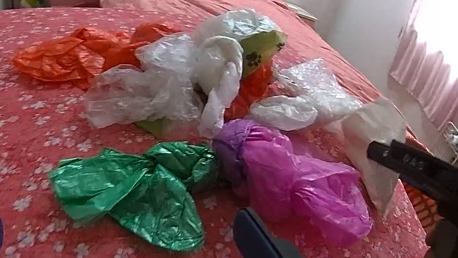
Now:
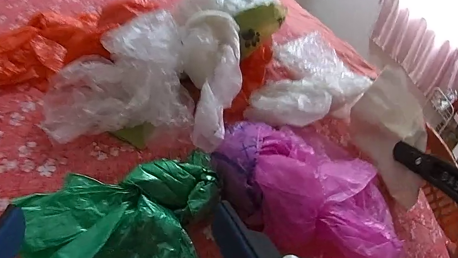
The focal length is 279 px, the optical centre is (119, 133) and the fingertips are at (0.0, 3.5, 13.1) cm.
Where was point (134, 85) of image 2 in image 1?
[158, 88]
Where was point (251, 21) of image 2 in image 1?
[254, 45]
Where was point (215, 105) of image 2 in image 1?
[217, 105]
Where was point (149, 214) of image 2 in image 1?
[162, 176]
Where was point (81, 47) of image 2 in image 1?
[118, 57]
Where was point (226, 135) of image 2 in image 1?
[223, 126]
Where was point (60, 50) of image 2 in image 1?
[99, 59]
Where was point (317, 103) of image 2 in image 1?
[303, 114]
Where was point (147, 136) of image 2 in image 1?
[165, 128]
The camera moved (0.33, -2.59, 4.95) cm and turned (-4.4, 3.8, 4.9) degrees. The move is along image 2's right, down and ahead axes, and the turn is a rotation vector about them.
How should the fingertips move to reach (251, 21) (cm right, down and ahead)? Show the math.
In image 1: (254, 45)
Lens distortion: significant, but it mostly cancels in the depth
Corrected for the turn = (254, 45) rotated by (4.4, -3.8, -4.9) degrees = (227, 13)
Disparity in x = 227 - 251 = -24 px
Pixels from centre = 227 - 119 = 108 px
Depth = (focal length · move right - pixels from centre · move ahead) / disparity = (279 · 0.33 - 108 · 4.95) / (-24) = (92.07 - 534.6) / (-24) = -442.53 / (-24) = 18.4 cm
Right of the camera ≈ 10.1 cm
Down from the camera ≈ -8.6 cm
From the fingertips = (right, down, depth) - fingertips = (10.1, -8.6, 18.4) - (0.0, 3.5, 13.1) = (10.1, -12.1, 5.3) cm
Would the fingertips close on that exact spot? no
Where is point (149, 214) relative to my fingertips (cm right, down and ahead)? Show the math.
In image 1: (162, 176)
Lens distortion: small
Corrected for the turn = (162, 176) rotated by (4.4, -3.8, -4.9) degrees = (145, 151)
Disparity in y = 151 - 214 = -63 px
Pixels from centre = 151 - 133 = 18 px
Depth = (focal length · move down - pixels from centre · move ahead) / disparity = (279 · (-2.59) - 18 · 4.95) / (-63) = (-722.61 - 89.1) / (-63) = -811.71 / (-63) = 12.9 cm
Right of the camera = (x - centre x) · depth / focal length = (149 - 119) · 12.9 / 279 = 1.4 cm
Down from the camera = (y - centre y) · depth / focal length = (214 - 133) · 12.9 / 279 = 3.7 cm
From the fingertips = (right, down, depth) - fingertips = (1.4, 3.7, 12.9) - (0.0, 3.5, 13.1) = (1.4, 0.2, -0.2) cm
Would the fingertips close on that exact spot? yes
